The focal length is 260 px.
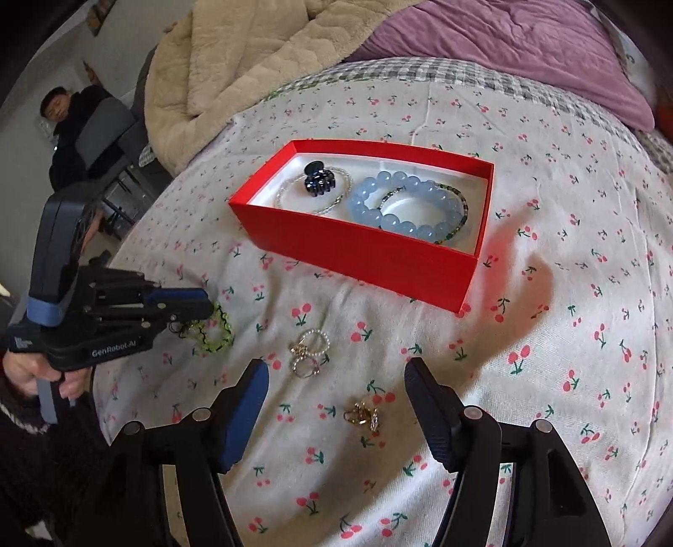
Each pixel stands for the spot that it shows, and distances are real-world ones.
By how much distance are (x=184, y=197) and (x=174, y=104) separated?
22.55 inches

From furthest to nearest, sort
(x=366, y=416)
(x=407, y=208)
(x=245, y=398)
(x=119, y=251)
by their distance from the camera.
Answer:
(x=119, y=251) → (x=407, y=208) → (x=366, y=416) → (x=245, y=398)

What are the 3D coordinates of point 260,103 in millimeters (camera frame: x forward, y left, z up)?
(411, 159, 399)

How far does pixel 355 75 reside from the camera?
32.2 centimetres

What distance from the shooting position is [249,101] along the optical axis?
42.0cm

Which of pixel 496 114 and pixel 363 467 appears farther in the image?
pixel 496 114

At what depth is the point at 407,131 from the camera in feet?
0.793

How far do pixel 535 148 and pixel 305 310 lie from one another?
28.6cm

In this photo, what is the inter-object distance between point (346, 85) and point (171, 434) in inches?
17.97

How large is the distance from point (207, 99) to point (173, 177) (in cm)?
25.5

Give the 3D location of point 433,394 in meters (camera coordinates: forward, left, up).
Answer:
(0.083, -0.034, -0.035)

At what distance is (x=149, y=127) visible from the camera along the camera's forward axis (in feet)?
1.819

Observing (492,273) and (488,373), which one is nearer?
(488,373)

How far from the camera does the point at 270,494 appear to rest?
0.120 m

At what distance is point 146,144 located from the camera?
808 mm

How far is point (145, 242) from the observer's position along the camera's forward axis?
13.07 inches

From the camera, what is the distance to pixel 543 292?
126 millimetres
